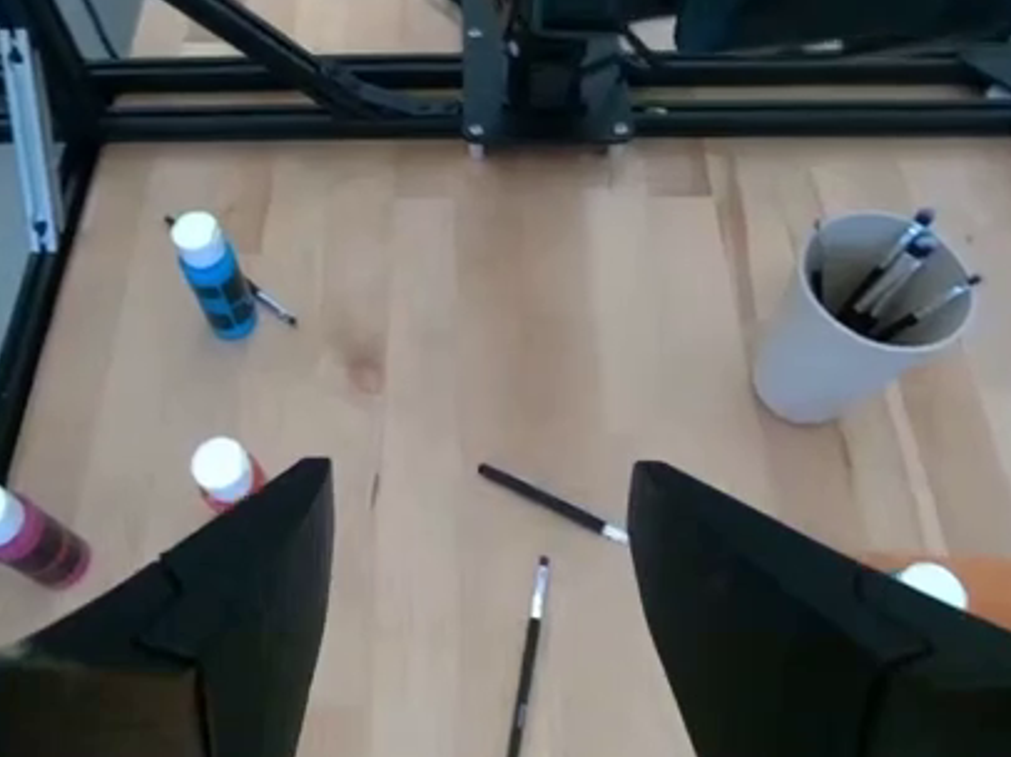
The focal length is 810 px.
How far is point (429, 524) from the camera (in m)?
0.481
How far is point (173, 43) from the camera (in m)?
0.695
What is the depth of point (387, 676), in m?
0.441
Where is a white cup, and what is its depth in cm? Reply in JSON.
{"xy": [825, 364], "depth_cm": 43.0}
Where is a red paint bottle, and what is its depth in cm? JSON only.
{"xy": [23, 539], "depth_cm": 40.9}
